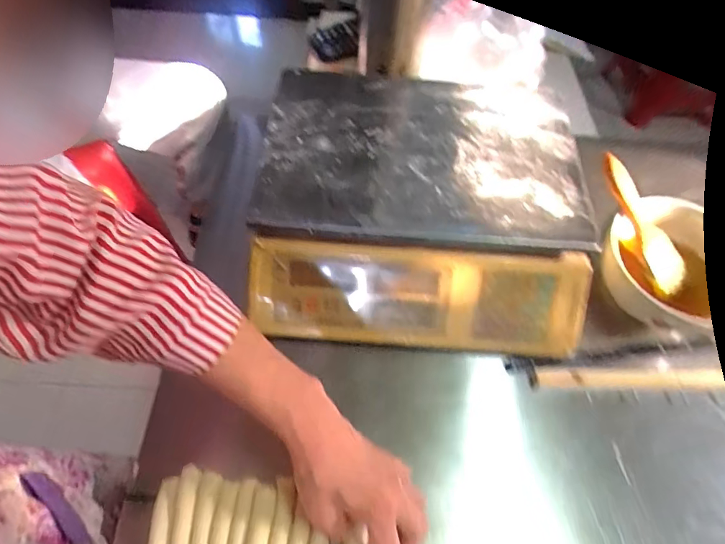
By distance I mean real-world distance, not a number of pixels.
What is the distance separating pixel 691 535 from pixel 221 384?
433mm

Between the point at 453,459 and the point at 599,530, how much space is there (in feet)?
0.466

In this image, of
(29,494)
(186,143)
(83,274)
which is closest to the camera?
(83,274)

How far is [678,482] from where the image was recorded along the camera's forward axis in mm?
427

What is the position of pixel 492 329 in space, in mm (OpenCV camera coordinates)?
(134, 59, 465)

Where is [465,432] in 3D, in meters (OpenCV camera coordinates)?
(0.101, 0.157, 0.444)

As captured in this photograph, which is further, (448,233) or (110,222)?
(448,233)

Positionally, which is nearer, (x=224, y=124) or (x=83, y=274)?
(x=83, y=274)

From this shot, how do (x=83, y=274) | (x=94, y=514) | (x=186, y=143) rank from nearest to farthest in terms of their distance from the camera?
(x=83, y=274) → (x=94, y=514) → (x=186, y=143)

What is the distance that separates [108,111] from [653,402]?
1.207 m

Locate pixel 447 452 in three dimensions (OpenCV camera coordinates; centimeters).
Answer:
(8.3, 17.8, 44.4)

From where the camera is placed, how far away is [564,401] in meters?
0.455

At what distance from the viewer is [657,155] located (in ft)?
2.235

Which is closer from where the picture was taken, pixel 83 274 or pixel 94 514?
pixel 83 274

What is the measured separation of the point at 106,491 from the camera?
0.453m

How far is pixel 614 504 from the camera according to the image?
421mm

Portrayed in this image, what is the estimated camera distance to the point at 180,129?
3.975 feet

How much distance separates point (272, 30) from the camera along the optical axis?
2.274 meters

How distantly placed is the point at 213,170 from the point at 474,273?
100.3 centimetres

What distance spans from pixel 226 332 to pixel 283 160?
0.211m

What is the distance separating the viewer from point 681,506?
1.367 ft

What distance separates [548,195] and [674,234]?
18.3 centimetres

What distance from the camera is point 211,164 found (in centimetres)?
124.9
